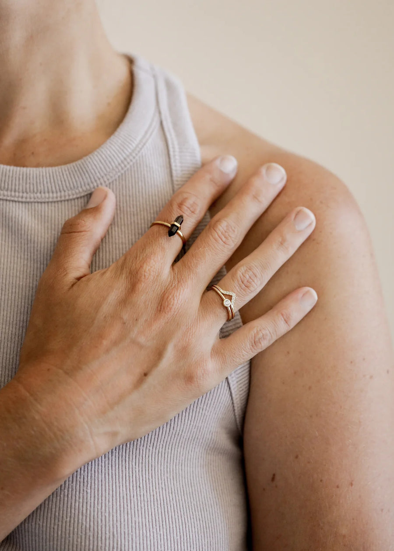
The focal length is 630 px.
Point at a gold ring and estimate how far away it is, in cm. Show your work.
Location: (173, 228)
Edge pixels: (155, 220), (185, 239)
Apparent size = sqrt((185 - 155)^2 + (239 - 220)^2) = 36 px
Actual size: about 1.9 cm
Distance = focal length * actual size / apparent size = 630 * 1.9 / 36 = 33.2 cm
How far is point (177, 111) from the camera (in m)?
0.40
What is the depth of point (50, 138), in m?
0.40
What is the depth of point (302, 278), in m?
0.34
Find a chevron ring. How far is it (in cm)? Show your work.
Location: (226, 300)
Edge pixels: (217, 285), (234, 315)
Apparent size = sqrt((234 - 217)^2 + (315 - 285)^2) = 34 px
Actual size: about 1.8 cm
Distance = focal length * actual size / apparent size = 630 * 1.8 / 34 = 33.4 cm
